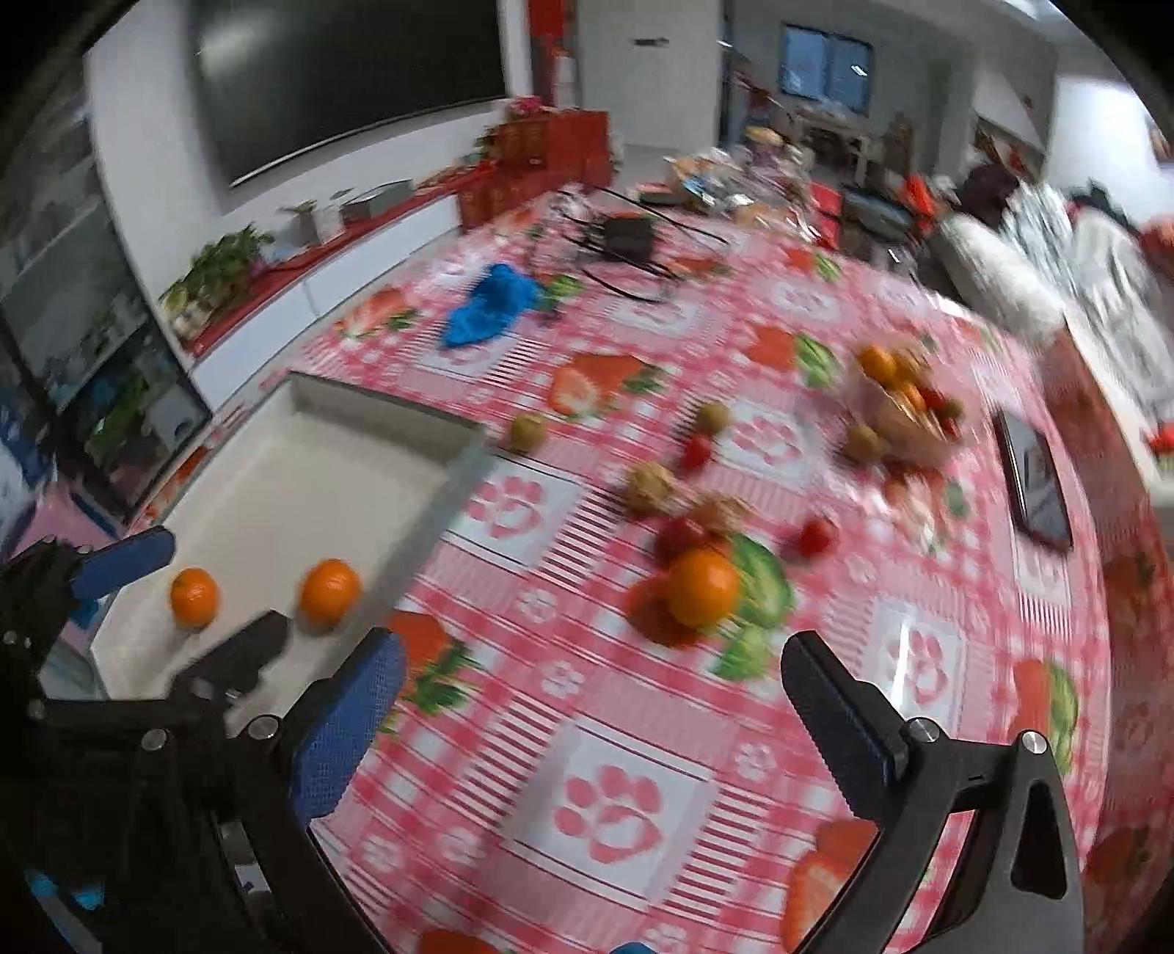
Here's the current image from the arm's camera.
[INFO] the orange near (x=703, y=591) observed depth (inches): 8
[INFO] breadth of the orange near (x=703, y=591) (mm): 34
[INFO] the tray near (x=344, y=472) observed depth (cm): 28
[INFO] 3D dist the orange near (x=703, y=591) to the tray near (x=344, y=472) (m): 0.24
